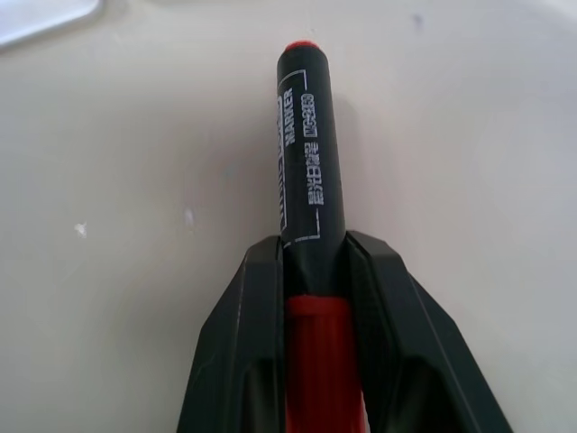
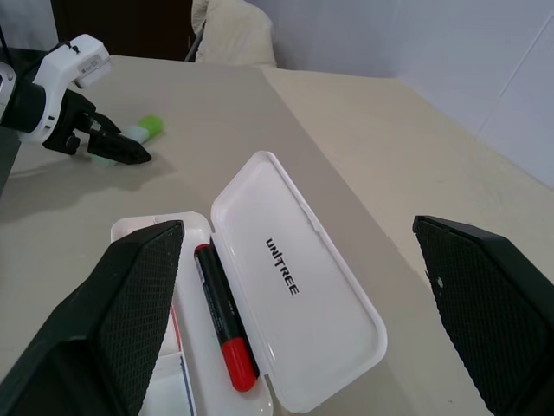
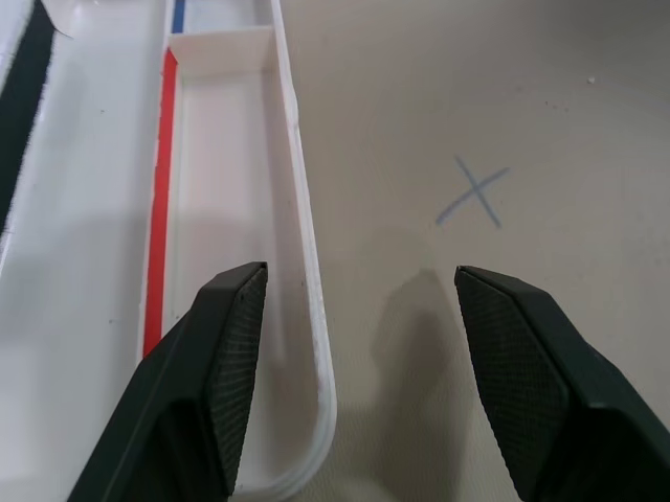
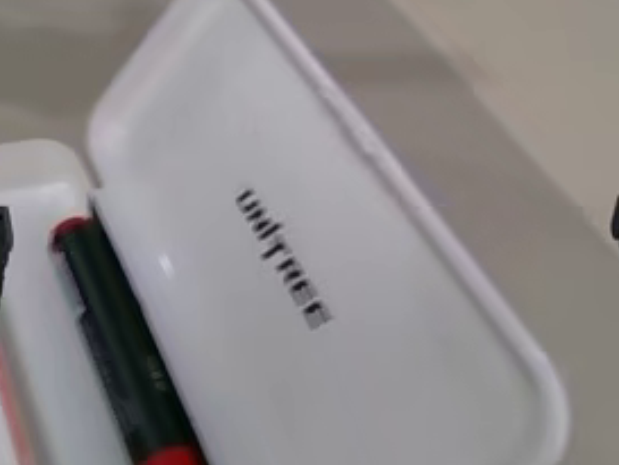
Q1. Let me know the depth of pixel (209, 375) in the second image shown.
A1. 240 millimeters

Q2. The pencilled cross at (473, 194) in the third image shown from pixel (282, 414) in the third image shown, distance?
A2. 83 millimeters

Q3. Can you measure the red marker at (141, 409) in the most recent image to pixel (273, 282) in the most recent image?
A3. 52 millimeters

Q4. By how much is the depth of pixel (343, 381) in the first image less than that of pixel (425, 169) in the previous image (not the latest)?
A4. 55 millimeters

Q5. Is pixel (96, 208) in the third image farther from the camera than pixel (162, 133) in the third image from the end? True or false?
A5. false

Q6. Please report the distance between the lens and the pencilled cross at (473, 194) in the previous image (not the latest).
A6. 125 millimeters

